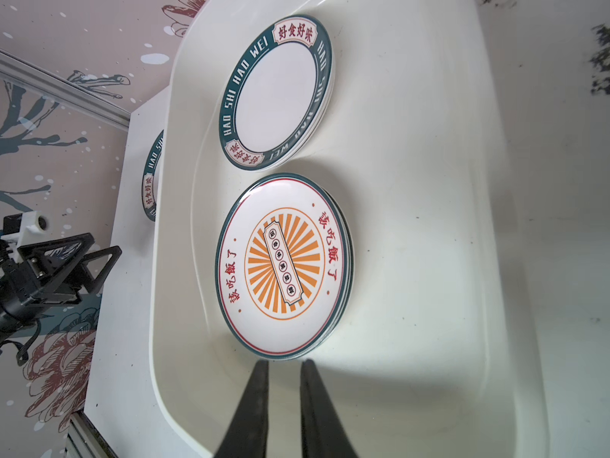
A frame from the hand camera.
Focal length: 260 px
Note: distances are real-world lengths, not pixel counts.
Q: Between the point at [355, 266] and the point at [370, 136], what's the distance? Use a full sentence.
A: Measured in 3D, the distance from the point at [355, 266] to the point at [370, 136] is 12.0 cm.
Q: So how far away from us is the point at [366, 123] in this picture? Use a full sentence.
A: The point at [366, 123] sits 26.3 cm from the camera.
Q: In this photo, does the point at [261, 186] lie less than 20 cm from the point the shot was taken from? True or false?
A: false
